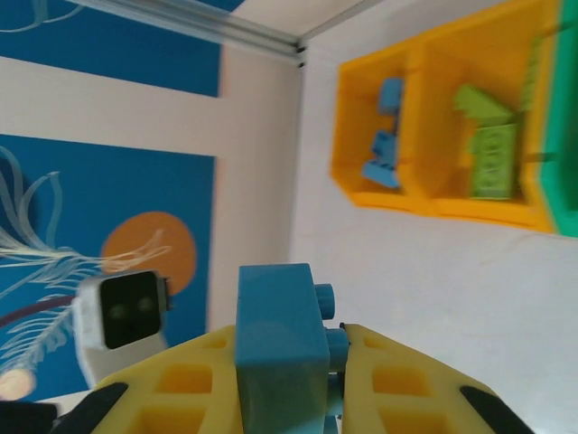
Operator: What depth would a depth sensor at the camera report for the spot at pixel (321, 238)? Reply in plain English.
Robot: Its depth is about 59.8cm.
Operator: Which one is more distant from the lens: the blue lego seen at (281, 330) or the spot at pixel (426, 95)? Reply in plain English.
Robot: The spot at pixel (426, 95) is farther.
Operator: Report the depth value at the spot at pixel (117, 92). Reply in plain English.
Robot: Close to 57.2cm.
Operator: Work out how far the spot at pixel (112, 356) is from the camera's viewpoint. Reply in plain English.
Robot: It's 20.3cm away.
